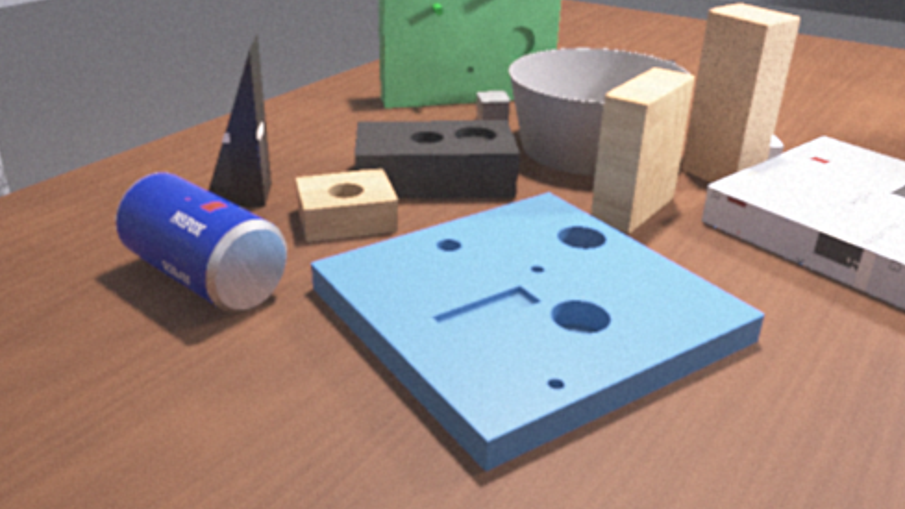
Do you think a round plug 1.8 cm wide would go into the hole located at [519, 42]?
Yes.
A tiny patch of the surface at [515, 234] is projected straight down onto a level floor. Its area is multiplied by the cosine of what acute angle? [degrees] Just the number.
0
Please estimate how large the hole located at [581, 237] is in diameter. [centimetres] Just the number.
3.7
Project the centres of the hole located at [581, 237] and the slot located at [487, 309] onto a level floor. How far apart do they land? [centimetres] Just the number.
12.3
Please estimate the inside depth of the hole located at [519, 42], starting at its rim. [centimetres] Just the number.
0.7
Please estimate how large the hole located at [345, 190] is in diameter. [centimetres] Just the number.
3.0
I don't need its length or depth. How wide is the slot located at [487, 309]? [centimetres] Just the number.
2.3
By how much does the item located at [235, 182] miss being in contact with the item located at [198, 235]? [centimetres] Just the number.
5.3
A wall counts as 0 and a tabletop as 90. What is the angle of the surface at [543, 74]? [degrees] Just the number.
12
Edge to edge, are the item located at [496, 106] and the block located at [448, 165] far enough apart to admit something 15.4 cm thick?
No.
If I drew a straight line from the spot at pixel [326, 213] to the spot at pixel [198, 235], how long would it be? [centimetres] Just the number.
12.9
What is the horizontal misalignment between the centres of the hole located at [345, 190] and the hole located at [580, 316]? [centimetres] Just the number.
23.3
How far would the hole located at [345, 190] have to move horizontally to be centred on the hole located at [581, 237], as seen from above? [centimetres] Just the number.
19.2
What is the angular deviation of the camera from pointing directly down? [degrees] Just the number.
60
